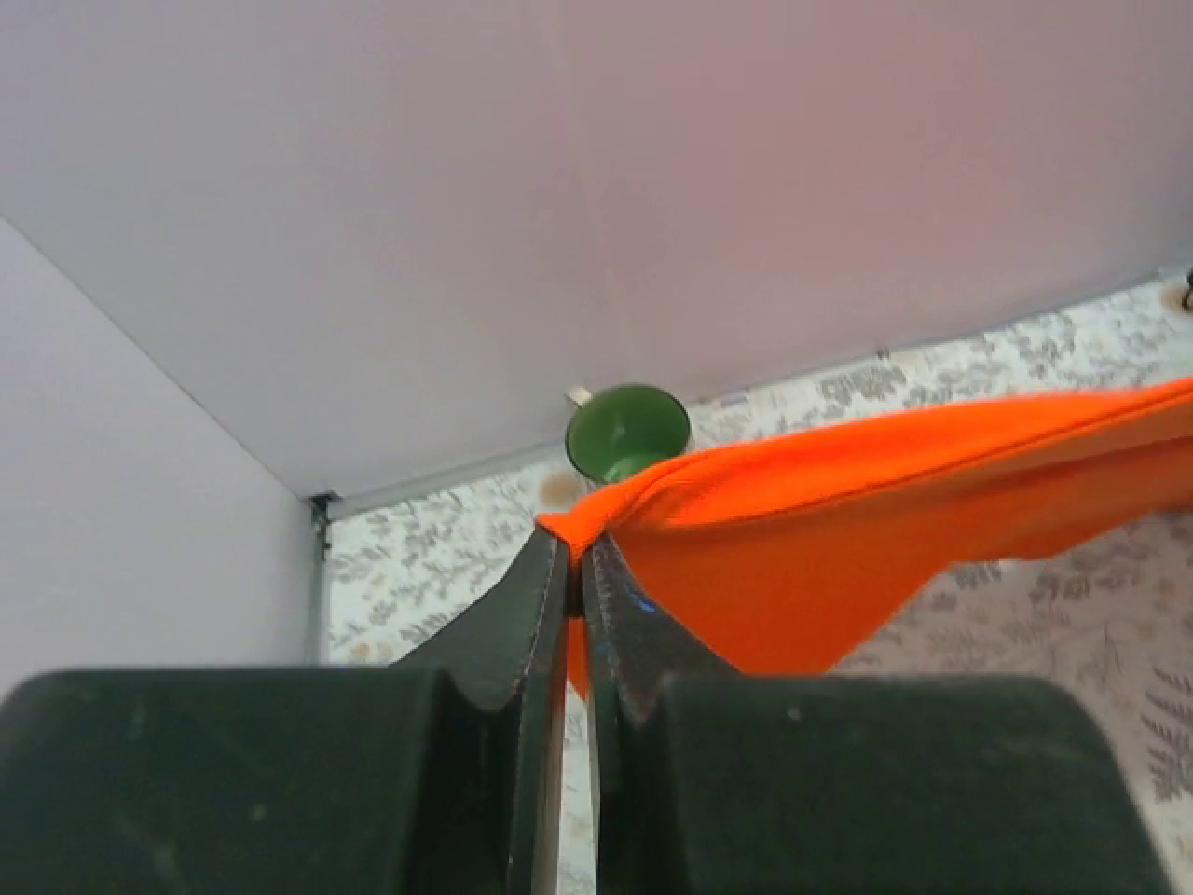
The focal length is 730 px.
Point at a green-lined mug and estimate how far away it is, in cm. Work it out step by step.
Location: (627, 427)
Edges: (565, 439), (691, 429)
Span in pixels = sqrt((691 - 565)^2 + (439 - 429)^2) = 126 px
Actual span: about 10.2 cm
Distance = focal length * actual span / span in pixels = 730 * 10.2 / 126 = 59.1 cm
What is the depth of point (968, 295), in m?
0.691
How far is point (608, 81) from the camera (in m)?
0.492
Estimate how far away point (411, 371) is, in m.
0.663
